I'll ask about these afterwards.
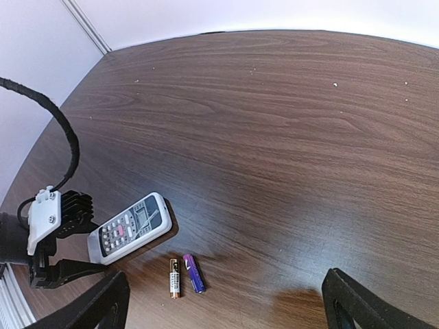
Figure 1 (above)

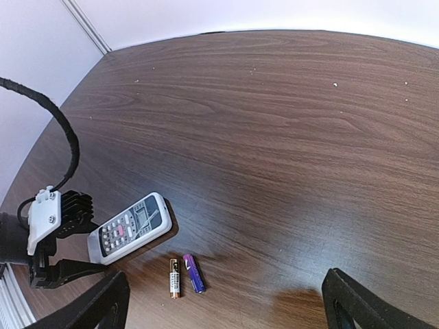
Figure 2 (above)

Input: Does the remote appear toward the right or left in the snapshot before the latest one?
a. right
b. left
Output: b. left
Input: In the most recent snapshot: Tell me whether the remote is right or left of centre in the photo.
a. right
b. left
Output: b. left
